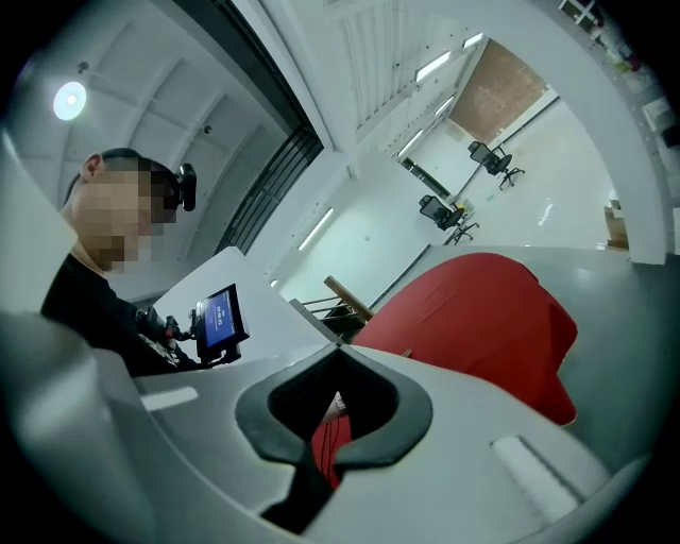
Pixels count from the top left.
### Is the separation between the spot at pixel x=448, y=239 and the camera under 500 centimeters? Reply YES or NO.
YES

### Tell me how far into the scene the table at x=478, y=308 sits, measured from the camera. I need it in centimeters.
37 centimeters

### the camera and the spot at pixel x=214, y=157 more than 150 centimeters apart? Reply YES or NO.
YES

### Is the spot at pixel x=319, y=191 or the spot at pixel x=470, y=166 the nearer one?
The spot at pixel x=319, y=191

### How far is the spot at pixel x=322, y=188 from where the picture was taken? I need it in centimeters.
253 centimeters

